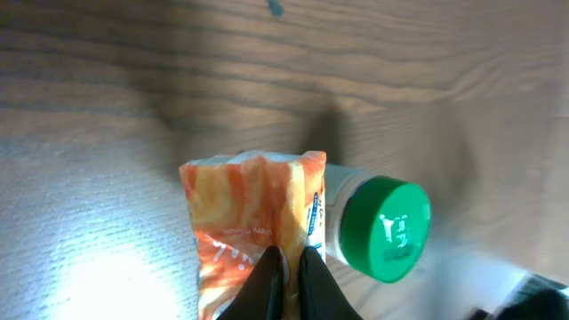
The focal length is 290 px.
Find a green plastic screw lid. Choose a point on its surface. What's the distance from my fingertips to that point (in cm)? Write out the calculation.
Where the fingertips would meet: at (284, 262), depth ≈ 9.5 cm
Green plastic screw lid: at (386, 218), depth ≈ 16.8 cm
Forward = object depth − fingertip depth = 16.8 − 9.5 = 7.3 cm
Right of the fingertips ≈ 5.9 cm
Down from the fingertips ≈ 0.0 cm
Straight-line distance = √(forward² + right² + down²) = √(7.3² + 5.9² + 0.0²) = 9.4 cm
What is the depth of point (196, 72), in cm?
17.7
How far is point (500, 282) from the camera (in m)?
0.582
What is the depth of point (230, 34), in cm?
18.5
